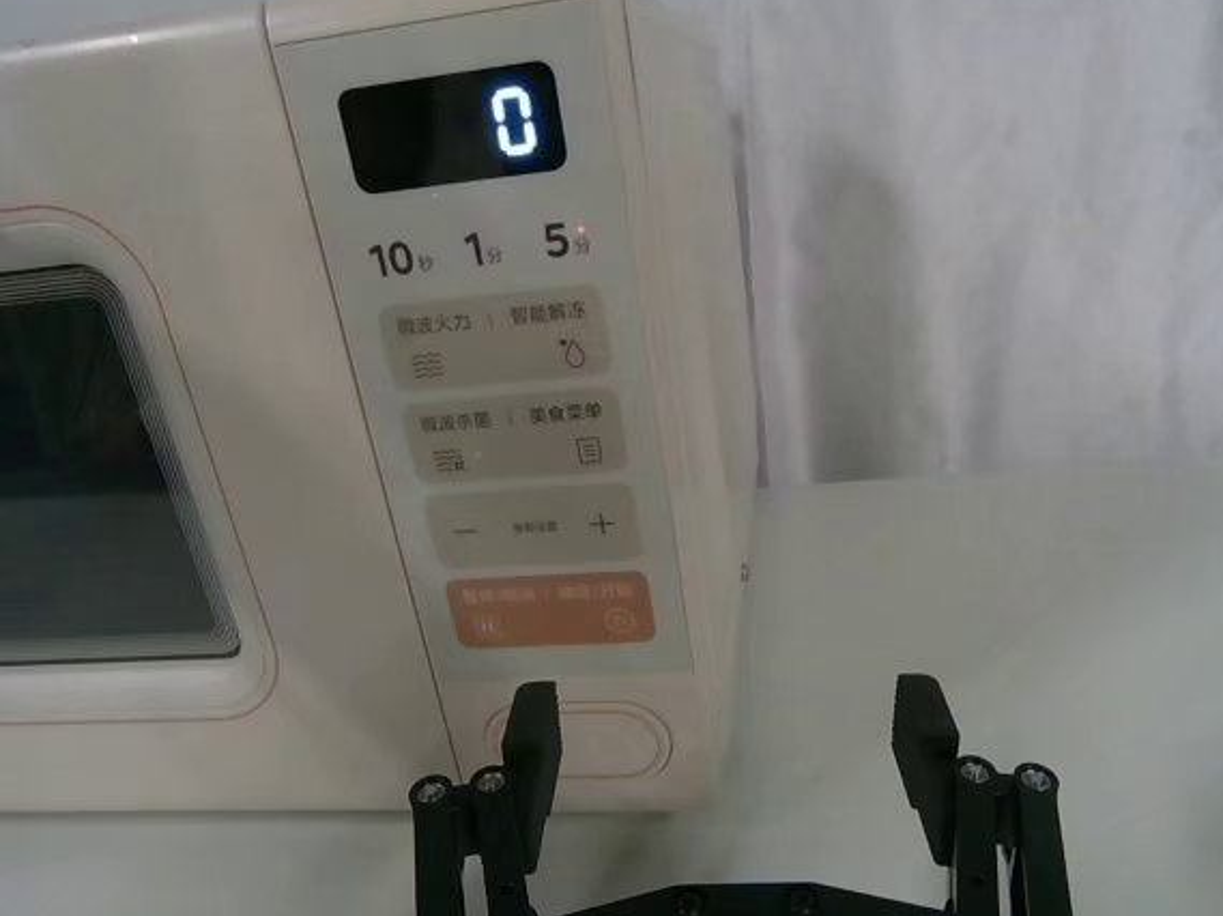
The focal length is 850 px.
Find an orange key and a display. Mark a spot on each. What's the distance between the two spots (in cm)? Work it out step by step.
Orange key: at (553, 607), depth: about 23.7 cm
Display: at (454, 127), depth: about 19.4 cm
Difference across the image: about 12.1 cm
Depth difference = 23.7 - 19.4 = 4.3 cm
Total distance = sqrt(difference across the image^2 + depth difference^2) = sqrt(12.1^2 + 4.3^2) = 12.8 cm
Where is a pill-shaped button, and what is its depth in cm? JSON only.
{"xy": [592, 736], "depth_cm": 25.2}
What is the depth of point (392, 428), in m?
0.223
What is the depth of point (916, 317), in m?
0.540
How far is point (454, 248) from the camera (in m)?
0.204
